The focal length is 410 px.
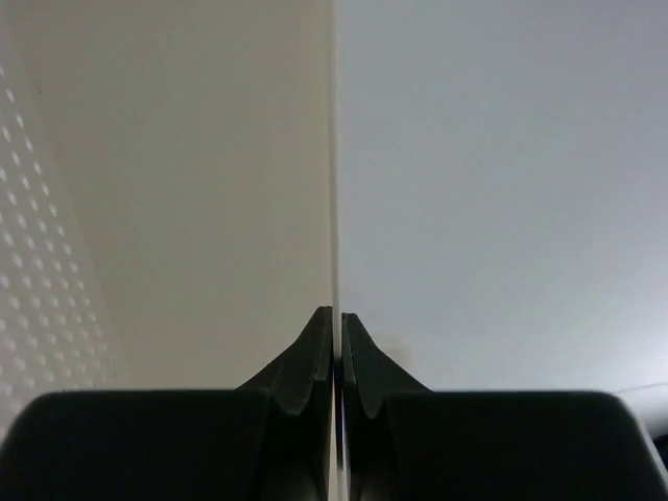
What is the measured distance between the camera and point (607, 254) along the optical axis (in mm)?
469

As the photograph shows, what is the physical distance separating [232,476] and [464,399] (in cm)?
1.9

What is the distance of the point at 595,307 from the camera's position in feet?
1.651

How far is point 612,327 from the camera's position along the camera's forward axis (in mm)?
521

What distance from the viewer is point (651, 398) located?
59.3 centimetres

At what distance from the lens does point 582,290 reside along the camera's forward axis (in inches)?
19.25

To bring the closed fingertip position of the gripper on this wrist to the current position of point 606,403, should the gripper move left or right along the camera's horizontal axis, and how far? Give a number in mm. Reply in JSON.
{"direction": "right", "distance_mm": 25}

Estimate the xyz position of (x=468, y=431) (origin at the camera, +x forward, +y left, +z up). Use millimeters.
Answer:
(31, -10, -13)

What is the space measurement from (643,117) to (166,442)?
0.508 meters

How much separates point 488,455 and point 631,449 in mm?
11

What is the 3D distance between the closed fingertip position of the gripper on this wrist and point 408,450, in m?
0.119

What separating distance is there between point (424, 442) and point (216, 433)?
1.6 cm

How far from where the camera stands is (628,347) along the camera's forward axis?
541 millimetres

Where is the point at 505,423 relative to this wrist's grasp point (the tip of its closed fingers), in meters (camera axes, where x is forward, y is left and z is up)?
(-0.116, -0.016, 0.008)

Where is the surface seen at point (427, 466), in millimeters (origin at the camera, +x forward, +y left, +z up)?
(29, -6, -15)

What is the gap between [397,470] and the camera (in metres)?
0.029

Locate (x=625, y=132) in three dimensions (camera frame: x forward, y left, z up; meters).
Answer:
(0.407, -0.285, 0.124)

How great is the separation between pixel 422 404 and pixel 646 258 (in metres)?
0.570

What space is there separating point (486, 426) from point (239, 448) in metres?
0.019

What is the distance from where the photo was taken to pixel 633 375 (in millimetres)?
567

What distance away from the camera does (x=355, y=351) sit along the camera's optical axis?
9.6cm
